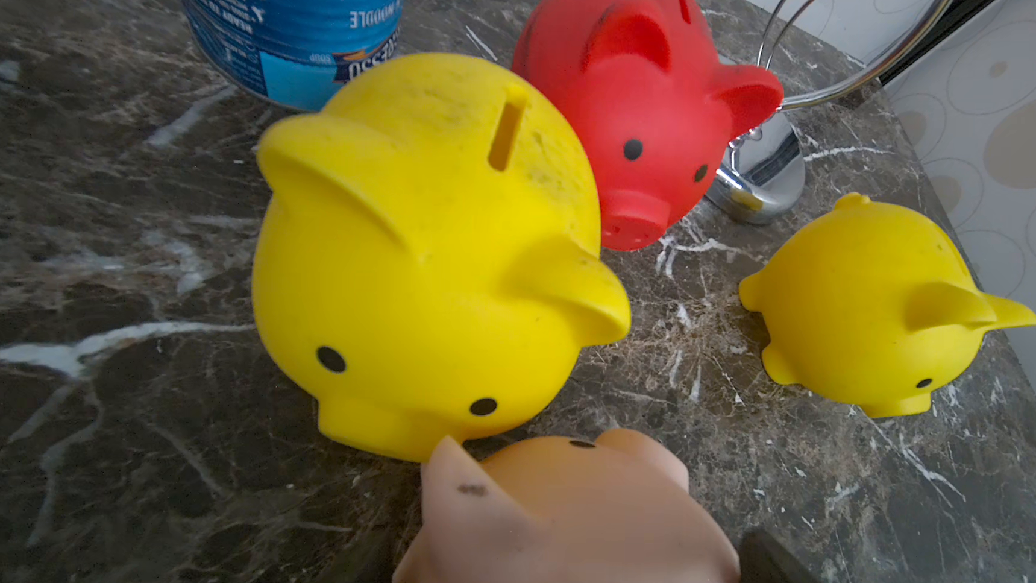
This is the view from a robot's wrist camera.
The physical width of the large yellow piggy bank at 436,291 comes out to 9.4 centimetres.
